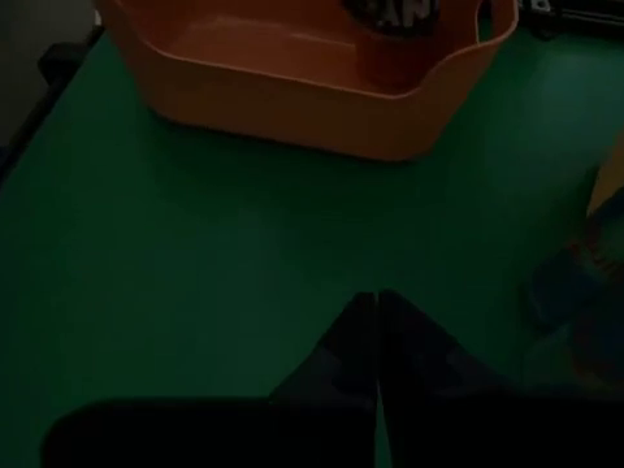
The depth of the spot at [417, 102] is 27.9 centimetres.
Comparing the spot at [612, 78] with the spot at [362, 307], the object at greater depth is the spot at [612, 78].
Along the camera's viewing axis, the spot at [580, 345] is 19.0 centimetres out.
The distance from the camera to the spot at [269, 148] is 33.7 centimetres.
From the lens, the spot at [312, 385] is about 6.1 centimetres away.
